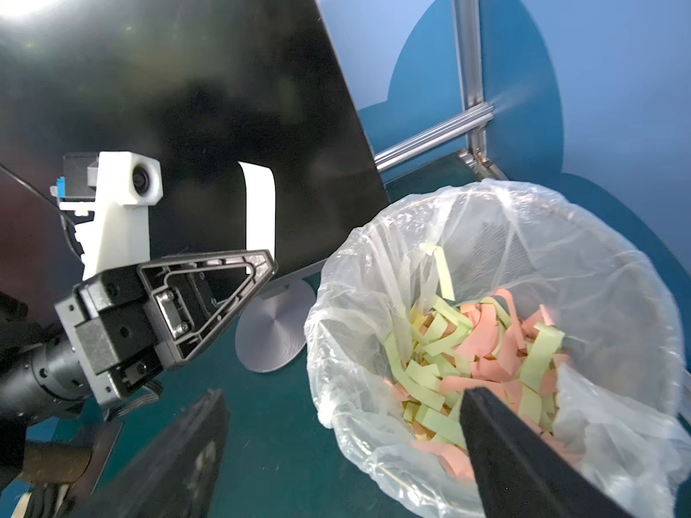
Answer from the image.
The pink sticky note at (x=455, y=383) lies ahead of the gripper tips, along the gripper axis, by 17.7 cm.
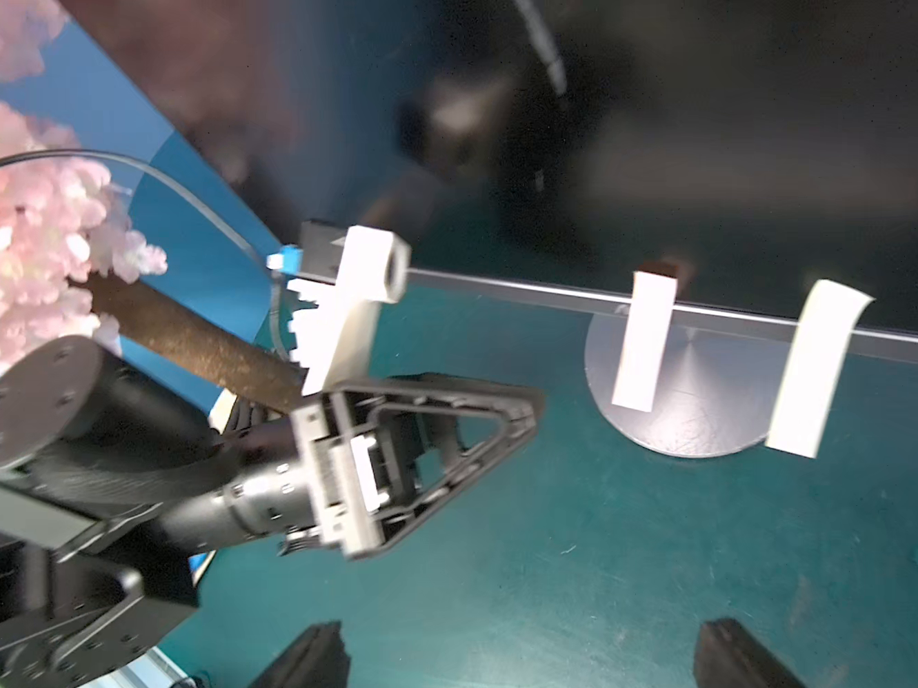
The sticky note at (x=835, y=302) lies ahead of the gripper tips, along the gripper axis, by 13.1 cm.
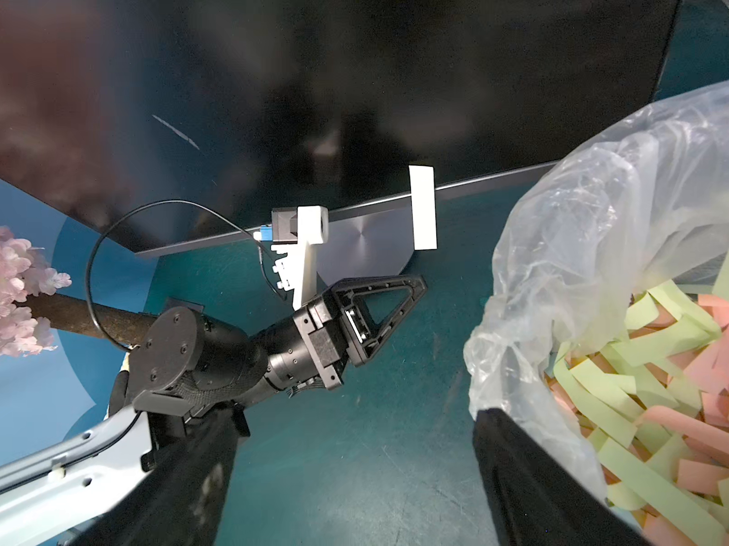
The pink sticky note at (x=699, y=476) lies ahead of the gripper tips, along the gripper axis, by 6.5 cm.
